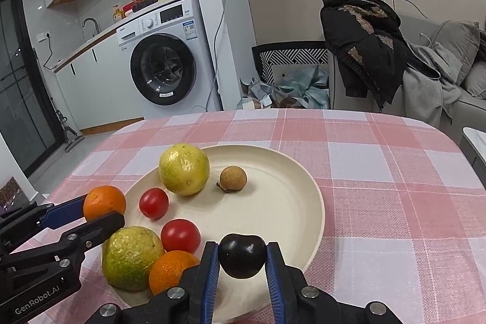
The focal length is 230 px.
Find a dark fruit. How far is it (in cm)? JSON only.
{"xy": [241, 255], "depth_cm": 11.1}
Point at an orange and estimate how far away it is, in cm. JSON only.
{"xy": [168, 268], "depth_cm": 13.2}
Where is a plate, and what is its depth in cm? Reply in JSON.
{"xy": [280, 206], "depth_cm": 19.9}
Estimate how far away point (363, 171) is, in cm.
22.0
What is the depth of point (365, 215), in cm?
17.9
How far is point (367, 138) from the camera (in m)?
0.264
